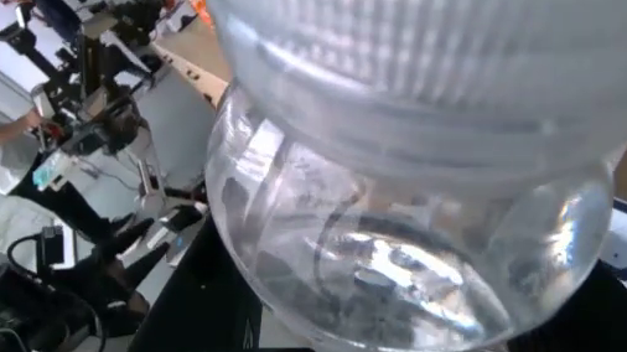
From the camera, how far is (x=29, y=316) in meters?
0.511

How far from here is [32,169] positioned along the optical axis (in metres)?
2.072

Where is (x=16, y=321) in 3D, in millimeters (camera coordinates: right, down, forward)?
(-361, 178, 507)

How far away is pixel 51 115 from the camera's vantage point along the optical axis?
1835mm

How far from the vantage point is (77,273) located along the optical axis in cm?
58.2

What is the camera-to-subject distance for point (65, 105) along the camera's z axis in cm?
178.9

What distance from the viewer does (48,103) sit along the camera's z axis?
180.7 centimetres

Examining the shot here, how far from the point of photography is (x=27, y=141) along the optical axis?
2038mm

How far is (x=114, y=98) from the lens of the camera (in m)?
1.520

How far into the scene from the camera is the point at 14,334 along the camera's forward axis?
50.7cm
